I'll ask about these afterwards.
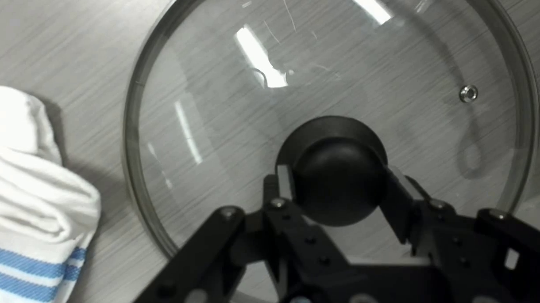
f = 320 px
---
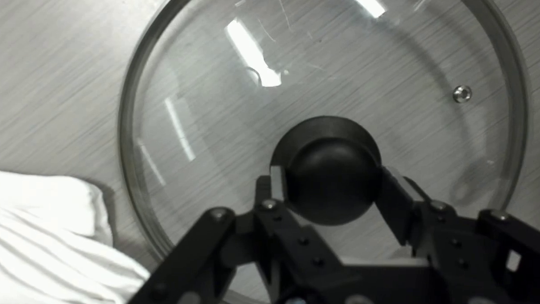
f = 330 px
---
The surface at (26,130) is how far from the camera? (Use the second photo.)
21.6 cm
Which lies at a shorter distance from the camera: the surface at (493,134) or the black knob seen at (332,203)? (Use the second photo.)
The black knob seen at (332,203)
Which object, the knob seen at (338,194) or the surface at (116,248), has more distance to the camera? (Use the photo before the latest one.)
The surface at (116,248)
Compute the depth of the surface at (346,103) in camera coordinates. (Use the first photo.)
21.4 cm
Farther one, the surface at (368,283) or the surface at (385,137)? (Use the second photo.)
The surface at (385,137)
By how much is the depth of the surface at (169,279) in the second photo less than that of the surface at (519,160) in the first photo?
13.6 cm
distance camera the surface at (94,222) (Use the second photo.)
21.8 cm
